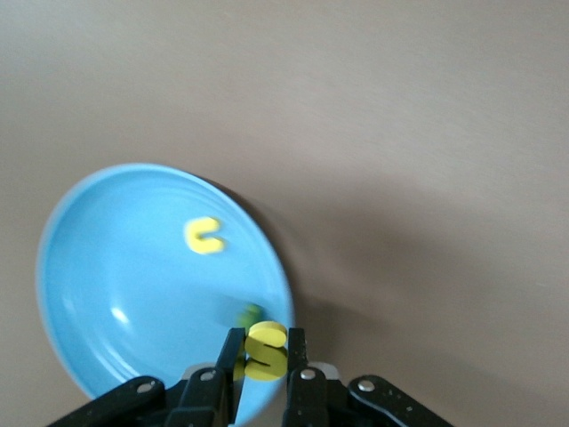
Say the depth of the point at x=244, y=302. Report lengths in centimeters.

The point at x=244, y=302 sits about 23.4 cm away.

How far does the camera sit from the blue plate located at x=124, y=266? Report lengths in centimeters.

About 25.4 cm from the camera.

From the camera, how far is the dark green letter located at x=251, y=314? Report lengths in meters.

The camera is 0.229 m from the dark green letter located at x=251, y=314.

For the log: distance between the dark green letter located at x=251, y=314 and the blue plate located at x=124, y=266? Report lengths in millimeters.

roughly 103 mm

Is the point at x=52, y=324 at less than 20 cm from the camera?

No.

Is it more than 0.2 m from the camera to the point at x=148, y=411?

No.

